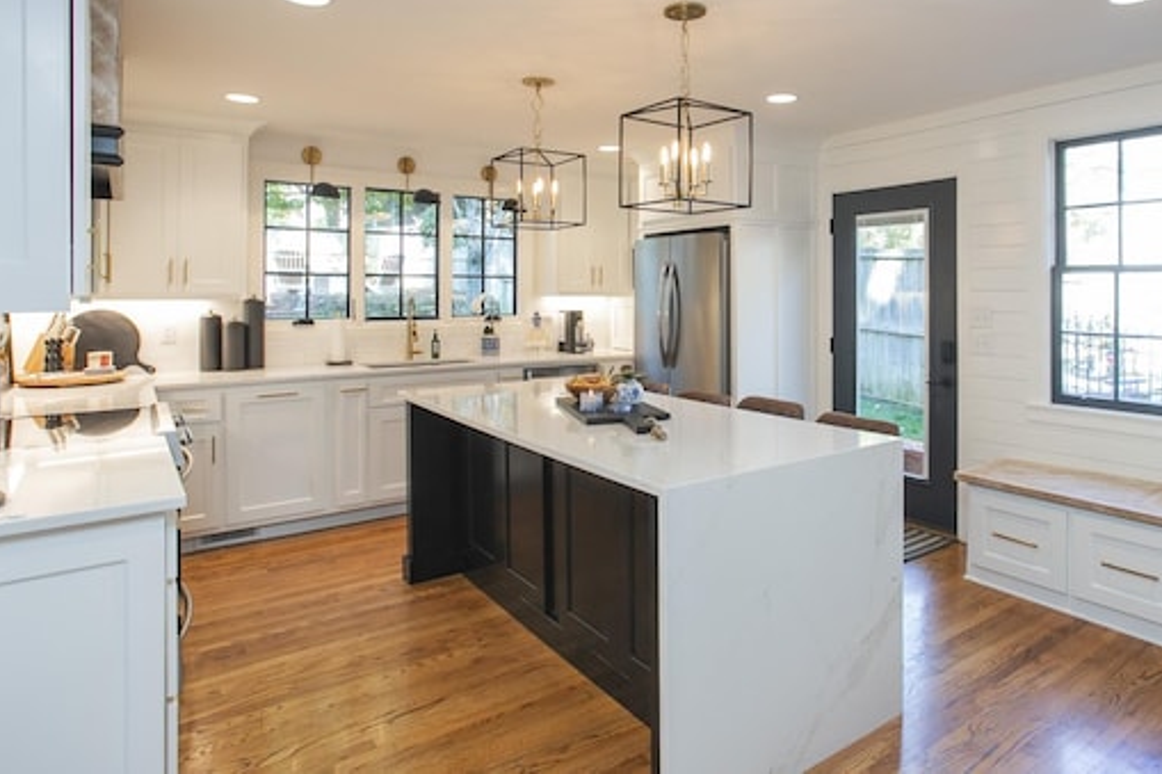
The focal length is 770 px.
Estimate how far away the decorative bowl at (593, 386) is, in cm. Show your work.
Endpoints: (565, 384), (615, 387)
Real size: about 20.1 cm
Size in pixels = sqrt((615 - 565)^2 + (387 - 384)^2) = 50 px
Distance = focal length * real size / size in pixels = 770 * 20.1 / 50 = 309.5 cm
